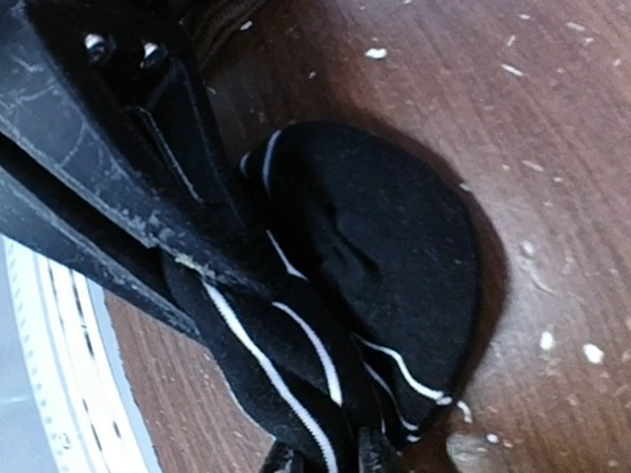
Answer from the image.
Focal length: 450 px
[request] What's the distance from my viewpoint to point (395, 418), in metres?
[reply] About 0.089 metres from the camera.
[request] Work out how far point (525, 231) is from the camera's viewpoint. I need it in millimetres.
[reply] Roughly 82 millimetres.
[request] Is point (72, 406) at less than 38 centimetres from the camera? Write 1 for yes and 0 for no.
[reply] 1
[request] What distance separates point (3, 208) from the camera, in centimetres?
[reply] 7.4 centimetres.
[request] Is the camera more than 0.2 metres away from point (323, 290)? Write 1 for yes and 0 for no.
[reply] 0
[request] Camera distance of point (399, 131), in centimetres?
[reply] Looks like 9.8 centimetres.
